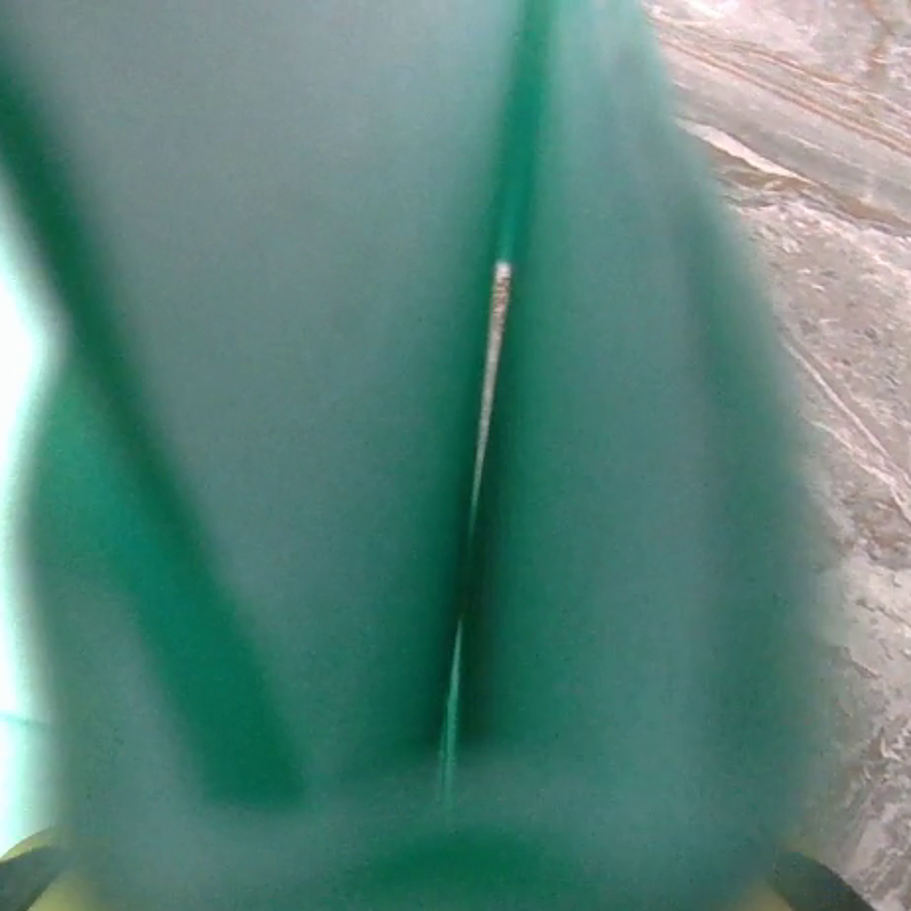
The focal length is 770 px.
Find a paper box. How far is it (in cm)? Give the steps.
Pixel: (355, 434)
Edges: (23, 522), (778, 378)
Span in pixels = √((778 - 23)² + (522 - 378)²) = 769 px
Actual span ≈ 20.5 cm
Distance = focal length · actual span / span in pixels = 770 · 20.5 / 769 = 20.5 cm
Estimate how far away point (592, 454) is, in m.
0.203
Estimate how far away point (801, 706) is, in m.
0.192
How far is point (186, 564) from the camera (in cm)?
18.2
